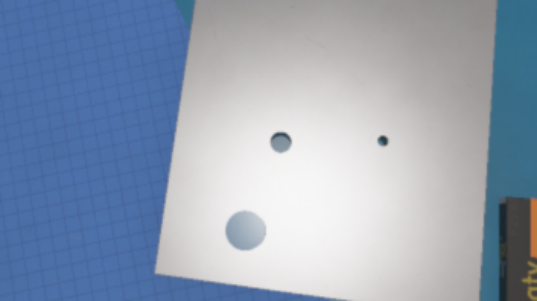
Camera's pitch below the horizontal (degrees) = 83
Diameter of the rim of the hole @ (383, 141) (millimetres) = 6
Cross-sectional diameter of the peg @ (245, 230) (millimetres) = 20
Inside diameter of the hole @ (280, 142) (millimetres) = 12
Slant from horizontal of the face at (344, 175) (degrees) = 0
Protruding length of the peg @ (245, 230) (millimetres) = 30
